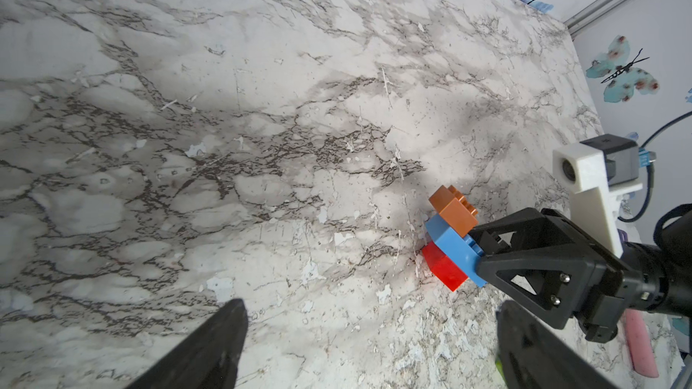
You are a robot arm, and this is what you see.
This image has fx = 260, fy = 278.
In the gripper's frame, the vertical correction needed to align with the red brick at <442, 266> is 3.5 inches down.
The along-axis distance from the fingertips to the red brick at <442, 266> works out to 4.0 inches.
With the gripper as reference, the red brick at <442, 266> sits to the right.
